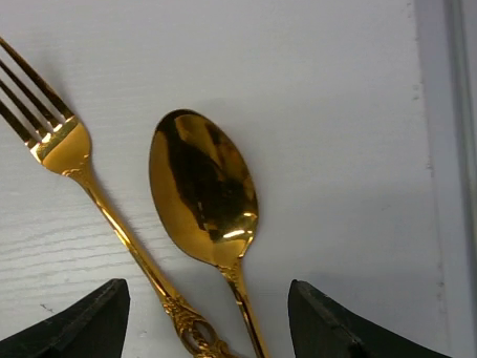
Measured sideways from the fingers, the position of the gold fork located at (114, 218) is 4.1 cm to the left.
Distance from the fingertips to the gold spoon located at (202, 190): 4.2 cm.
